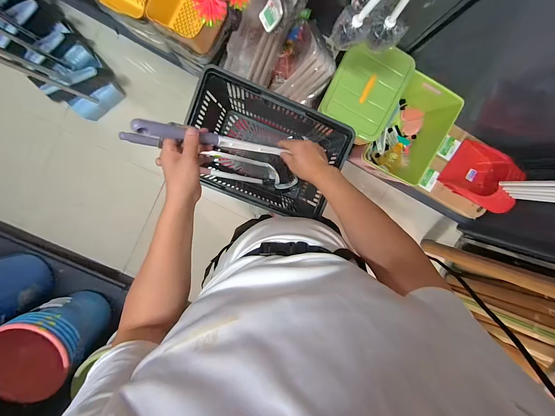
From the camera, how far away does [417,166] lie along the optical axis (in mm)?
1159

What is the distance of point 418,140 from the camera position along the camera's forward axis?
120.7 cm

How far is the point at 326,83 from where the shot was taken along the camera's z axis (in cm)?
99.2

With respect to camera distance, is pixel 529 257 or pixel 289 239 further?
pixel 529 257

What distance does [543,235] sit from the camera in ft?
4.14

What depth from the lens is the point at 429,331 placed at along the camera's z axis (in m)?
0.22

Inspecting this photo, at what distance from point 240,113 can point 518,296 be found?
5.293 ft

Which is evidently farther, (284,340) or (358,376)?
(284,340)

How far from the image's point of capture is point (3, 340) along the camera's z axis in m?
0.96

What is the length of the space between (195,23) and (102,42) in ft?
2.29

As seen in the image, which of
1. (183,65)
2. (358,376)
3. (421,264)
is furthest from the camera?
(183,65)

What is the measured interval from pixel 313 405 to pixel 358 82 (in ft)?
3.48

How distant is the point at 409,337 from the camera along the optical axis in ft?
0.72

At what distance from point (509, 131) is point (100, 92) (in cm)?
211.6

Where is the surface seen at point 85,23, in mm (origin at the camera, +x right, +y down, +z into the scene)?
(-1086, -1040, 1350)

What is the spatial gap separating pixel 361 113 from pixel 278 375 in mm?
1005

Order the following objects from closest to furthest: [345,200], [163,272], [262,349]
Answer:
[262,349]
[163,272]
[345,200]

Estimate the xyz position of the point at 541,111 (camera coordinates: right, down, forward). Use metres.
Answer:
(1.186, -0.435, 1.076)

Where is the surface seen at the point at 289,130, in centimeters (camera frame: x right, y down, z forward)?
(4.4, -29.4, 90.7)

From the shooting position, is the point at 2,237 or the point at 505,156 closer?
the point at 505,156

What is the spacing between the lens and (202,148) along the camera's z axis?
0.47 meters

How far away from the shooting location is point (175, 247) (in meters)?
0.41

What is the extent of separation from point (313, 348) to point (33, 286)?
5.301 feet
